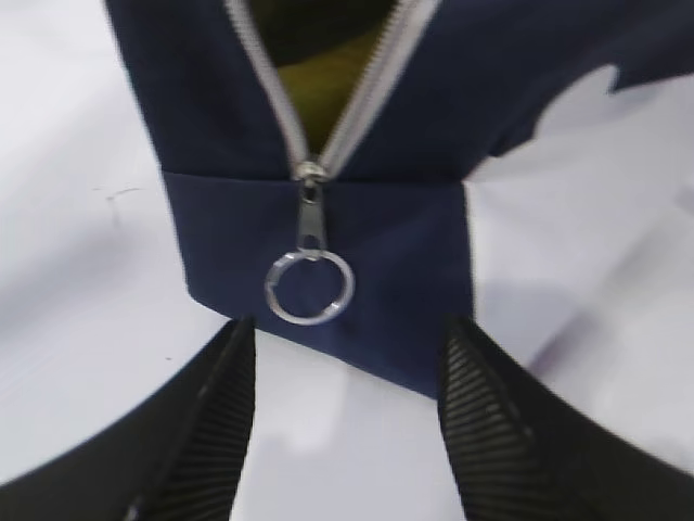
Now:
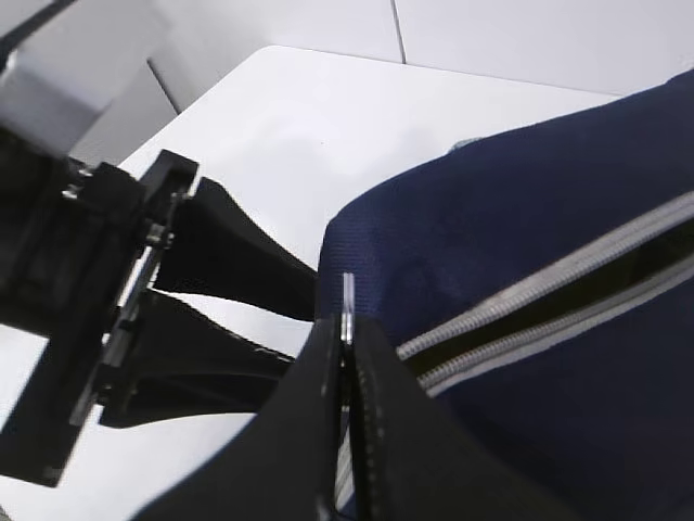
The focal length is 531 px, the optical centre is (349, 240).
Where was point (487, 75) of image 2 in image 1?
out of view
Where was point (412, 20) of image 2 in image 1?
out of view
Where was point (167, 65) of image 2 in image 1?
out of view
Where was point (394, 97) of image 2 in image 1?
out of view
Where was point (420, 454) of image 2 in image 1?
on the gripper
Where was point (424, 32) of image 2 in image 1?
out of view
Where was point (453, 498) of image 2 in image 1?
on the gripper
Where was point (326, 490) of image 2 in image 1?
on the gripper
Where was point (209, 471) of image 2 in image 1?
on the gripper
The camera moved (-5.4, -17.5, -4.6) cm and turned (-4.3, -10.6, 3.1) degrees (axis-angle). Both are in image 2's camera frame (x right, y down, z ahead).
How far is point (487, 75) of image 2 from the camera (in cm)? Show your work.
Match in image 1: out of view, so can't triangulate
Depth by eye ~ 64.2 cm
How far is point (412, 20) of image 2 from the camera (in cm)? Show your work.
Match in image 1: out of view, so can't triangulate
Depth by eye ~ 65.3 cm
